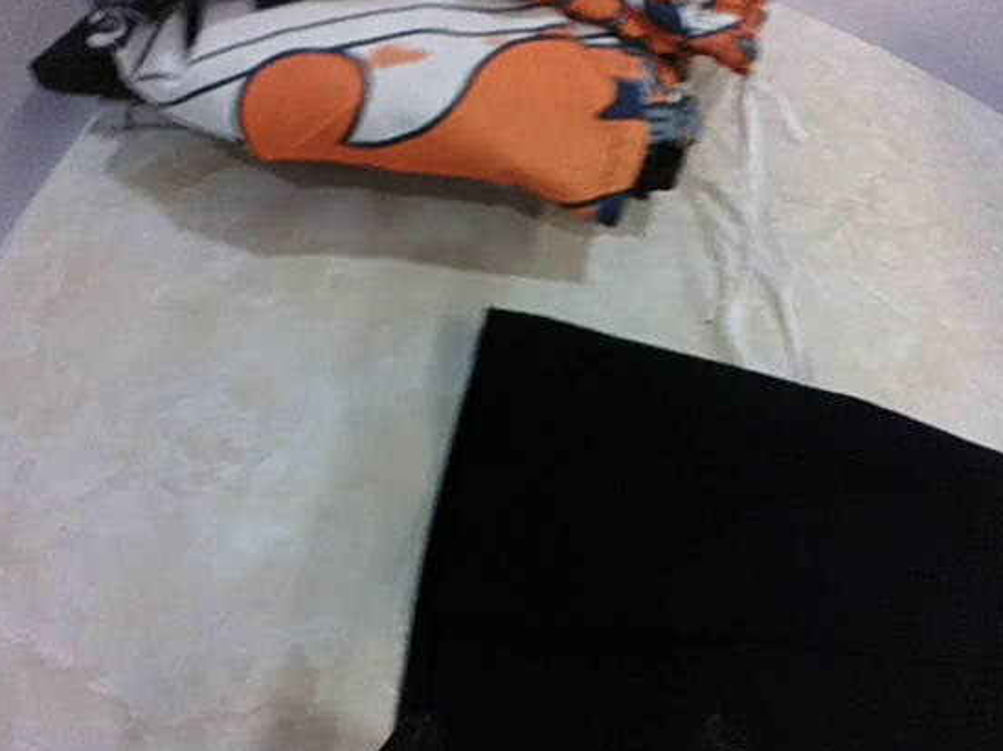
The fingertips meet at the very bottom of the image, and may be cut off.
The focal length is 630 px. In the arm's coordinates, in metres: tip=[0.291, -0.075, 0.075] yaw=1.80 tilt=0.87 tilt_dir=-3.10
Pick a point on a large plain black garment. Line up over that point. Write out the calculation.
Large plain black garment: at (809, 601)
Where the gripper would land: (509, 724)
Offset right in the picture: about 0.096 m
Offset up in the picture: about 0.035 m
Picture right, in the arm's axes = (cos(yaw), sin(yaw)) = (cos(1.80), sin(1.80)) = (-0.227, 0.974)
Picture up, in the arm's axes = (-sin(yaw), cos(yaw)) = (-0.974, -0.227)
Move = offset right * picture right + offset up * picture up = 0.096 * (-0.227, 0.974) + 0.035 * (-0.974, -0.227) = (-0.056, 0.086) m
Target = tip + move = (0.291, -0.075) + (-0.056, 0.086) = (0.235, 0.011) m
Length of the move = sqrt((-0.056)^2 + 0.086^2) = 0.103 m
Lined up already (within 0.02 m)? 0.103 >= 0.02, so no
